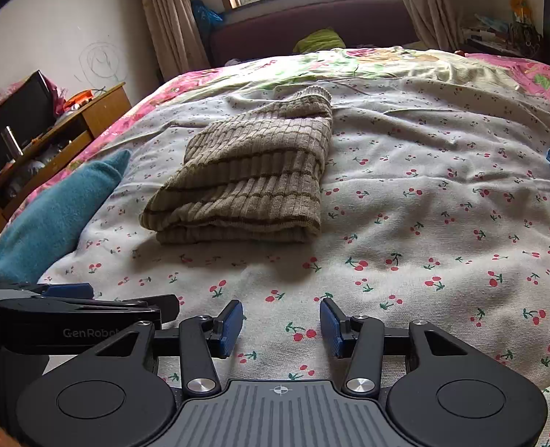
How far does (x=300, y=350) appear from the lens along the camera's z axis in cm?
14.2

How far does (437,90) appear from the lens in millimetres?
402

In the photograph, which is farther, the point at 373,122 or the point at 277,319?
the point at 373,122

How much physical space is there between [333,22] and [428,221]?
2.07 m

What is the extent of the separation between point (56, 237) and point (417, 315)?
0.41m

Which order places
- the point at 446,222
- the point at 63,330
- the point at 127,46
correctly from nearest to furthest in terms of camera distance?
the point at 63,330 → the point at 446,222 → the point at 127,46

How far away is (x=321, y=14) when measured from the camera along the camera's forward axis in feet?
5.21

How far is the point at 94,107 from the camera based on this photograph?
3.809 ft

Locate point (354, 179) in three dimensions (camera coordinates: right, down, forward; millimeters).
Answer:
(79, -45, 264)

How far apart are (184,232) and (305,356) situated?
7.12 inches

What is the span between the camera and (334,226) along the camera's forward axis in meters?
0.23

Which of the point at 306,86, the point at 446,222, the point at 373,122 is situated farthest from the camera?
the point at 306,86

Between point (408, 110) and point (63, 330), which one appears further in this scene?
point (408, 110)

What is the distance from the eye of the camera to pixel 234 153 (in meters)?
0.27

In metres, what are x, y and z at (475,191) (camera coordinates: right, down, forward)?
(0.197, -0.035, 0.214)

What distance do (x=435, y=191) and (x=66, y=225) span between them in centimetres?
45.9

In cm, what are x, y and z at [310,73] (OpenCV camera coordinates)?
(8.5, -37.7, 60.5)

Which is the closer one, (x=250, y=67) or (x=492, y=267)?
(x=492, y=267)

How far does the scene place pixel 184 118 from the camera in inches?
21.28

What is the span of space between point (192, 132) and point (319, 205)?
36.5 cm

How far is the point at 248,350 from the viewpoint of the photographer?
0.492ft

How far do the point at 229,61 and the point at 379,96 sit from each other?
1876 mm

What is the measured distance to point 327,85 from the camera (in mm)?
519
